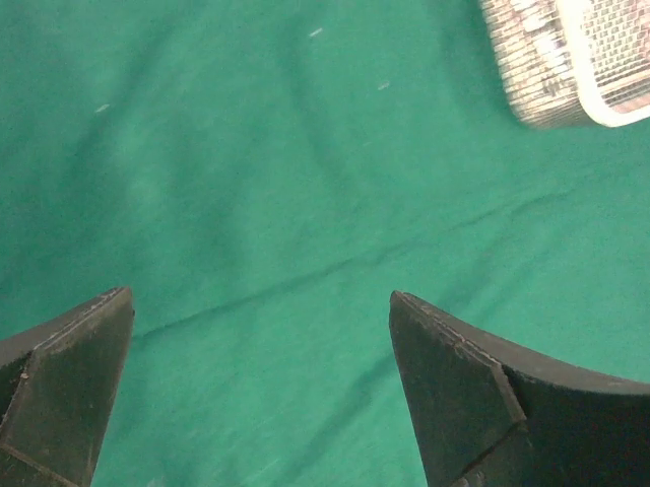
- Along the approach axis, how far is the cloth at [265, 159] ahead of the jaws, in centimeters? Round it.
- Roughly 15 cm ahead of the tips.
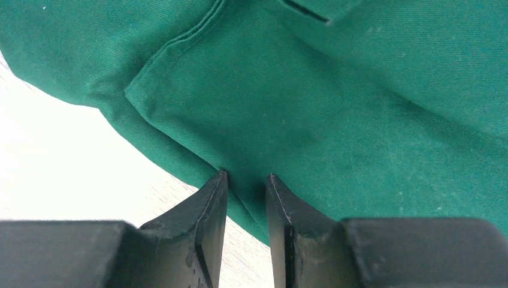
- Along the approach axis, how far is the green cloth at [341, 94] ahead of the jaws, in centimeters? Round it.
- Roughly 4 cm ahead of the tips.
